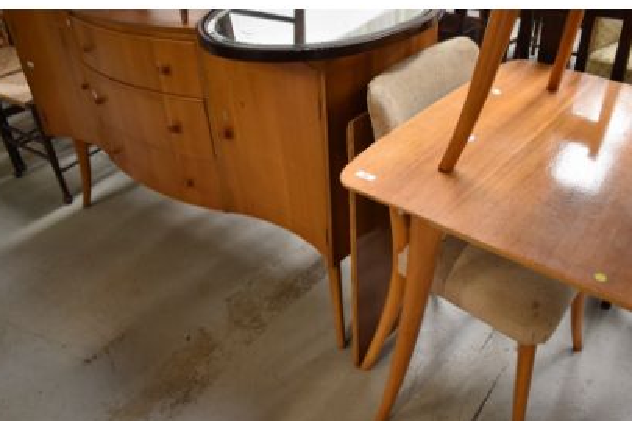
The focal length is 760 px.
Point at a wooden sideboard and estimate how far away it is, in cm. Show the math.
Location: (209, 114)
Edges: (16, 45), (344, 161)
Span in the image = √((344 − 16)² + (161 − 45)²) = 348 px
True span ≈ 97.2 cm
Distance = focal length × true span / span in the image = 760 × 97.2 / 348 = 212.3 cm
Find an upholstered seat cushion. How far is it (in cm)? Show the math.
Location: (498, 290)
Edges: (404, 248), (560, 318)
Span in the image = √((560 − 404)² + (318 − 248)²) = 171 px
True span ≈ 40.2 cm
Distance = focal length × true span / span in the image = 760 × 40.2 / 171 = 178.7 cm
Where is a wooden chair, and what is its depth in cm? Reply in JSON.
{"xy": [459, 259], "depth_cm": 186.8}
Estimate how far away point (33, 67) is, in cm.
272.4
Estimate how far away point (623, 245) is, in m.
1.439
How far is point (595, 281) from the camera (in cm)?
137.8
